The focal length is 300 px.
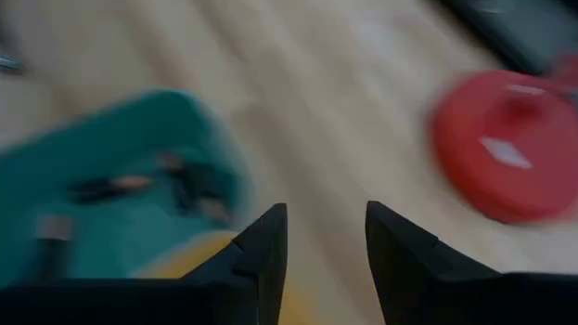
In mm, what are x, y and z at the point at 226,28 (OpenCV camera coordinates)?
(-63, -135, 304)

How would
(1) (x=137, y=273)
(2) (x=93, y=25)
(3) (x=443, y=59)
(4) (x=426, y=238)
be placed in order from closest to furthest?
(4) (x=426, y=238)
(1) (x=137, y=273)
(2) (x=93, y=25)
(3) (x=443, y=59)

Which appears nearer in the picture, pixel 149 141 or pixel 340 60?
pixel 149 141

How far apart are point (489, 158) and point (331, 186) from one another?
0.129m

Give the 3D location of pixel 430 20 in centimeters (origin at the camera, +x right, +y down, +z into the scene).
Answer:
(16.1, -16.1, 34.1)

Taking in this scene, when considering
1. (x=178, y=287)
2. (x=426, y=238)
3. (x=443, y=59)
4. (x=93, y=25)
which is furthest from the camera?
(x=443, y=59)

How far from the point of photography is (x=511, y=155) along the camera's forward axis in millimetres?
243

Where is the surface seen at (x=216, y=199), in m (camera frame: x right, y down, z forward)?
(-0.052, 0.026, 0.217)

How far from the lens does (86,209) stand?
8.54 inches

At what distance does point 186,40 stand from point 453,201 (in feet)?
0.934

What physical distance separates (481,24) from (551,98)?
0.113 m

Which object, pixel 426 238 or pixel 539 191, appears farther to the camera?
pixel 539 191

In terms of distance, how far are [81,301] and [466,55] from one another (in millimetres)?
386

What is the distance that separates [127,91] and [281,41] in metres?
0.152

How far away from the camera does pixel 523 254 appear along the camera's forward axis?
0.239m

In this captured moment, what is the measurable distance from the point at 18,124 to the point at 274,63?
21.9cm

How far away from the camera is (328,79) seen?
29.1cm

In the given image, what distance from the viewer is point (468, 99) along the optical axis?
264 mm

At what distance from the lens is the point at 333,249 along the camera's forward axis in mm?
226

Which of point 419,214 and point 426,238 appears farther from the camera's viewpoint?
point 419,214

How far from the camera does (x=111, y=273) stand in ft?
0.663

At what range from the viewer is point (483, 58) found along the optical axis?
0.326 m

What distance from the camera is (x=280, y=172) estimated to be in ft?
0.812
